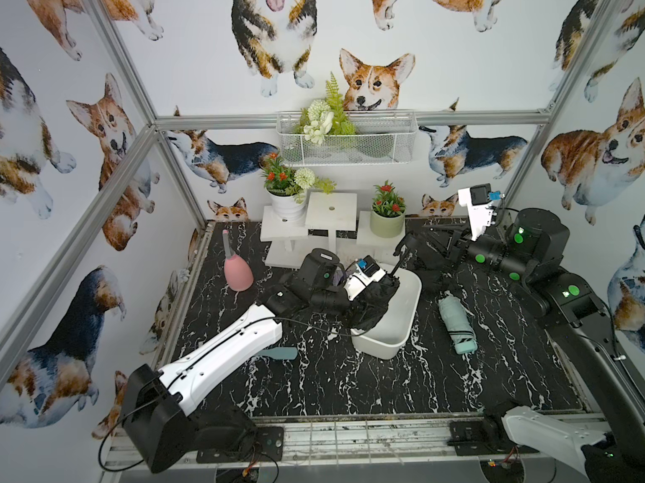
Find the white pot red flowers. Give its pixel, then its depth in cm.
(286, 191), 90.3 cm
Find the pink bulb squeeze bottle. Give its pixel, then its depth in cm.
(239, 276), 99.8 cm
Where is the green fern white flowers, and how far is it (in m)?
(321, 119), 0.807 m
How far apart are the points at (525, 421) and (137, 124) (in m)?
1.193
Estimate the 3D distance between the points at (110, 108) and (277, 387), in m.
0.835
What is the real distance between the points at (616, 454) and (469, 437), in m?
0.367
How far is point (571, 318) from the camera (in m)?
0.429
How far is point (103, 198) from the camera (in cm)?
71.5
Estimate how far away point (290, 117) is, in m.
0.931
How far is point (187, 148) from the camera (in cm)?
102.0
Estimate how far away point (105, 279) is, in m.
0.741
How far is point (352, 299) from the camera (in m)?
0.637
